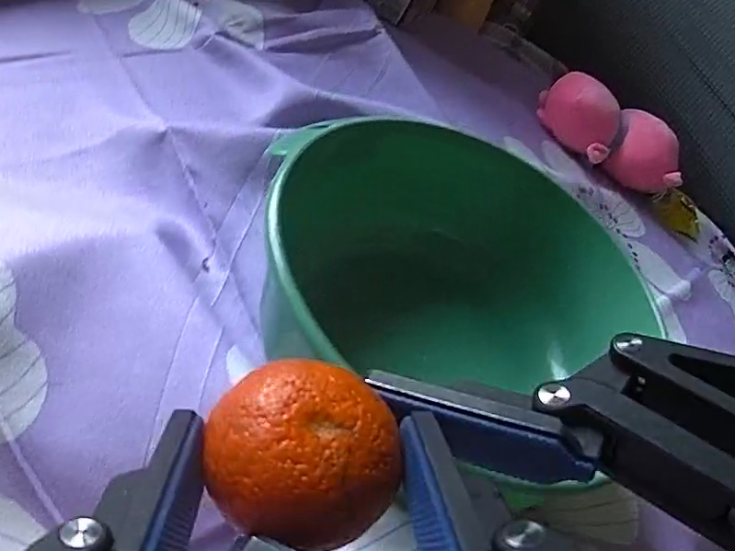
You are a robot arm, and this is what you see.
Query: If a claw at its widest opening fit the pink pig toy with no room to spare, could it pick up the orange at (300, 449)?
Result: Yes.
Query: Holding which one near the lens would still let the robot see more of the scene, the orange at (300, 449) or the pink pig toy?
Result: The orange.
Query: Shove the pink pig toy toward the orange at (300, 449): does it go right or left in this picture?
Result: Left.
Query: Seen from the camera, does reaching the pink pig toy from its right put the hand between the orange at (300, 449) and the pink pig toy?
Result: No.
Query: A robot must reject the incorrect claim about distance to the camera. Which does it reject: the orange at (300, 449) is nearer or the pink pig toy is nearer?
Result: The pink pig toy is nearer.
Query: Turn the image a quarter turn counterclockwise. Which of the pink pig toy or the orange at (300, 449) would then be further right?
Result: The orange.
